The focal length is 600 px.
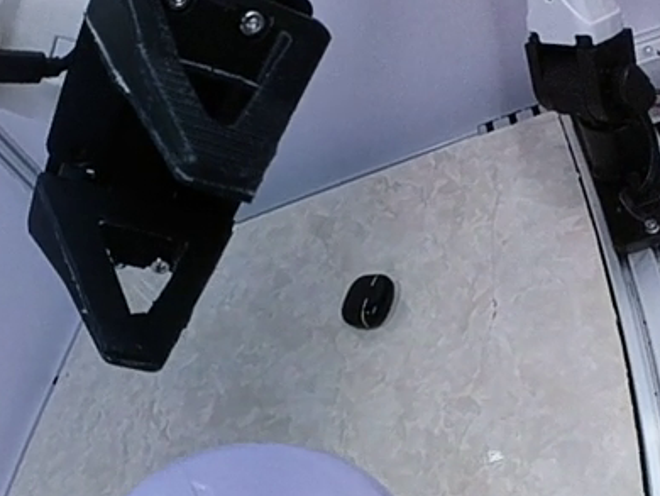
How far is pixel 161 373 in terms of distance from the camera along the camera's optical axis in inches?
25.75

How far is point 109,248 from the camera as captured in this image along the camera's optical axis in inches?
6.84

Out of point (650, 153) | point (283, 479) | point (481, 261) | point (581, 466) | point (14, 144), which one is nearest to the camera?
point (283, 479)

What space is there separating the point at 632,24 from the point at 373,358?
48.5 cm

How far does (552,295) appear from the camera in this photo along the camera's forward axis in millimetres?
461

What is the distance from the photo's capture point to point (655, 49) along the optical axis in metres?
0.590

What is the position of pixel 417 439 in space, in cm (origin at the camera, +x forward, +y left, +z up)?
(43.4, -6.8, -14.3)

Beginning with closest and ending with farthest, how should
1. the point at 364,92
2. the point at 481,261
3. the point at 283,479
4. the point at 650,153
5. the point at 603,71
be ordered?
the point at 283,479
the point at 603,71
the point at 650,153
the point at 481,261
the point at 364,92

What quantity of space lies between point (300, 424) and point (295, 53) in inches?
15.85

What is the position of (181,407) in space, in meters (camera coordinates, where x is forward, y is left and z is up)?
(0.597, 0.153, -0.167)

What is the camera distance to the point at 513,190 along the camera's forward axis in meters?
0.568

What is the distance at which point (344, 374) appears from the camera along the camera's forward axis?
518mm

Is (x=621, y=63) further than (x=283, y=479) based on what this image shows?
Yes

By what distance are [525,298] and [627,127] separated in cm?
16.4

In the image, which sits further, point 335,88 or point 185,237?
point 335,88

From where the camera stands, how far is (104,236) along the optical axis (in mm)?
172

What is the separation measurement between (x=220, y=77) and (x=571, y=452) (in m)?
0.336

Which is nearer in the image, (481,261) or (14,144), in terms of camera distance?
(481,261)

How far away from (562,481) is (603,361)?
94 mm

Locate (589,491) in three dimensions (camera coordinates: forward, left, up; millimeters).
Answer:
(337, -170, -151)

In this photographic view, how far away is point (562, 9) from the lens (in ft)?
1.288

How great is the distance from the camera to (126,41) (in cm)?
13.1

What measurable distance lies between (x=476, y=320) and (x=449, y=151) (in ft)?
0.813
